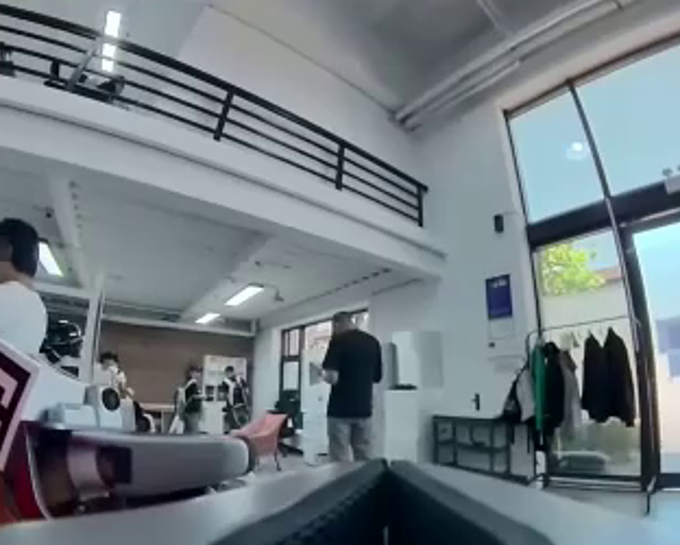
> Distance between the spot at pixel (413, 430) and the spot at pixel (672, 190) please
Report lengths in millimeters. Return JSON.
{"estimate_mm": 3421}
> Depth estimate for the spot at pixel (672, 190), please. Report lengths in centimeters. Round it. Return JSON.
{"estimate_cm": 199}
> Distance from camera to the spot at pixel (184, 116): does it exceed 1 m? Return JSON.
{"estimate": true}
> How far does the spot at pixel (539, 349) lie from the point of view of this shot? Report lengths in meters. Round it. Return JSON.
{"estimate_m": 2.40}
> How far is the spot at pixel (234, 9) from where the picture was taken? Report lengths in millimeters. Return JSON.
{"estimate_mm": 3350}
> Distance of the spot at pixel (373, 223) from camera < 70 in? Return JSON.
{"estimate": false}
